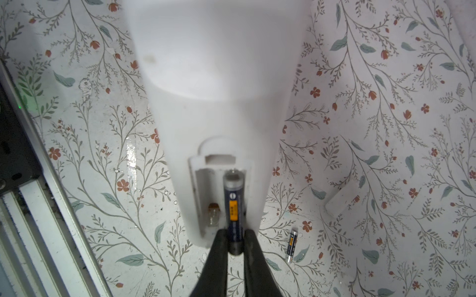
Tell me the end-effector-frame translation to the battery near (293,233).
3.4 in right, 5.3 in down, 4.1 in forward

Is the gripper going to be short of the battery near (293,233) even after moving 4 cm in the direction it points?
yes

